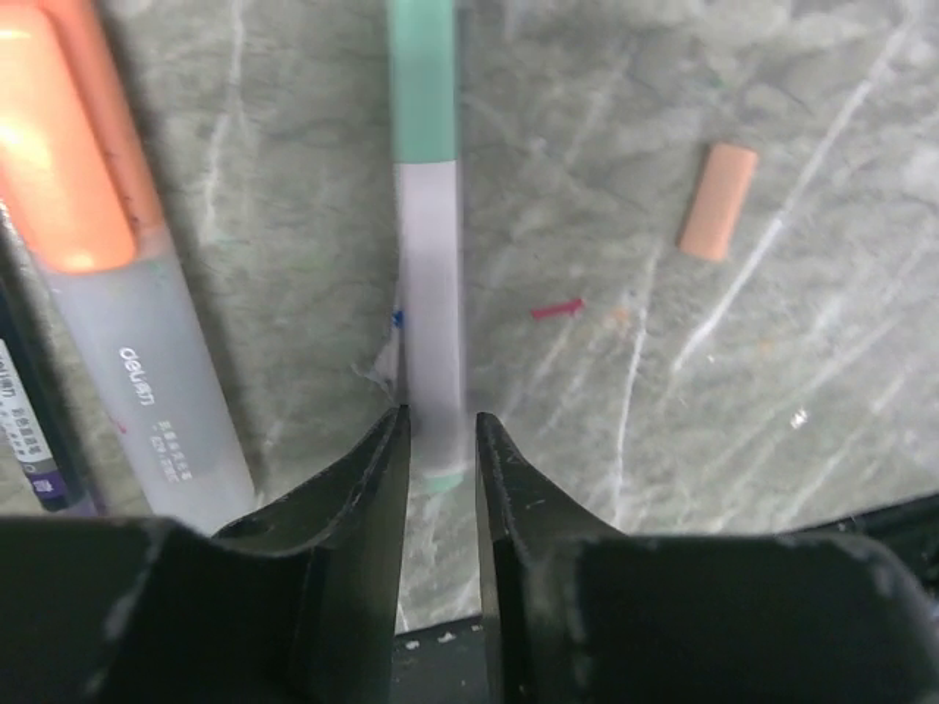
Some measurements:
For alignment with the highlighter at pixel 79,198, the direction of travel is left.
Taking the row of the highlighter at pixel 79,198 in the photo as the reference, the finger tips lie below it.
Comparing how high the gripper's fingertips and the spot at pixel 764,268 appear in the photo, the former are lower.
